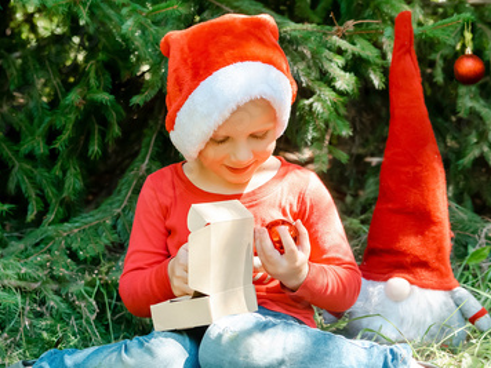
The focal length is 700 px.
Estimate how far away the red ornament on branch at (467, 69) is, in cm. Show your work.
Edges: (453, 70), (485, 70)
Physical span ≈ 11.5 cm
Span in pixels = 485 − 453 = 32 px
Depth = focal length × physical span / span in pixels = 700 × 11.5 / 32 = 251.6 cm
